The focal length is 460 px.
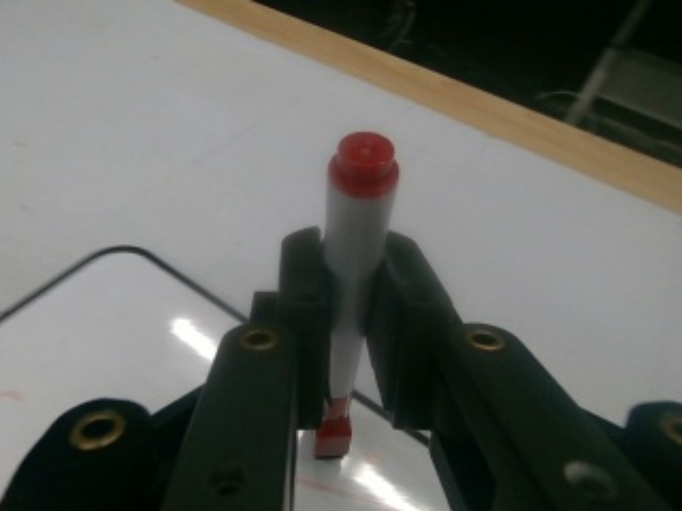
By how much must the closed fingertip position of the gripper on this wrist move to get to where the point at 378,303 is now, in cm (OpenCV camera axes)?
(0.7, 0.3, -2.2)

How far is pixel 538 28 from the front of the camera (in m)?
1.43

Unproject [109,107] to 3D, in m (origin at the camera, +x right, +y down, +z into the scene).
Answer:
(-0.143, -0.092, 0.276)

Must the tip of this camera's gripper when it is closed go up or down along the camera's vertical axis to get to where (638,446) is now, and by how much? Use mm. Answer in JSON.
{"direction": "down", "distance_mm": 17}

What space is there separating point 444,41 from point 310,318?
1.78 m

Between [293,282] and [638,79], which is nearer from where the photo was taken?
[293,282]

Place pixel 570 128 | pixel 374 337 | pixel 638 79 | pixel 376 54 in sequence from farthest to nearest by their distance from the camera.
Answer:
1. pixel 638 79
2. pixel 376 54
3. pixel 570 128
4. pixel 374 337

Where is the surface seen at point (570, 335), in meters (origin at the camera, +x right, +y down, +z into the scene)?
(0.101, 0.036, 0.213)

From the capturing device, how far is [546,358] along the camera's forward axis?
202mm

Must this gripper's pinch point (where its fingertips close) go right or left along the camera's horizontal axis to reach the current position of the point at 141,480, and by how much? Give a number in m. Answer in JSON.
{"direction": "left", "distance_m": 0.024}

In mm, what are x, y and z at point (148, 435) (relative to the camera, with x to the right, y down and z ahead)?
(-25, 23, 57)

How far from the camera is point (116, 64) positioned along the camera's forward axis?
0.31 m

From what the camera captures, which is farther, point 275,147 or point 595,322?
point 275,147

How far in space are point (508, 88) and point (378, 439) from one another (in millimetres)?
1628

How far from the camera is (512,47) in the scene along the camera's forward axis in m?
1.50

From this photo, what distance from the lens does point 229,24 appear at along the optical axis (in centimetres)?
38.0

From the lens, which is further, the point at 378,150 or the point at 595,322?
the point at 595,322

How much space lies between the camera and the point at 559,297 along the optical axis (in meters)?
0.23

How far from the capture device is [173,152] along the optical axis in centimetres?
25.6

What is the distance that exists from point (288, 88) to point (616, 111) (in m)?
1.38

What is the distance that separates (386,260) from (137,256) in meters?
0.15

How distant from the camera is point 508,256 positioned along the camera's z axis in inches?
9.51

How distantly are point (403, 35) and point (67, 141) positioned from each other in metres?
1.65

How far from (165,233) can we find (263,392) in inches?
6.83

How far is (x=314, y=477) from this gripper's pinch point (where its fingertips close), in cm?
7.6

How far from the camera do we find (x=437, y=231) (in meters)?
0.25

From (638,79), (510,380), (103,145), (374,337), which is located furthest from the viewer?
(638,79)
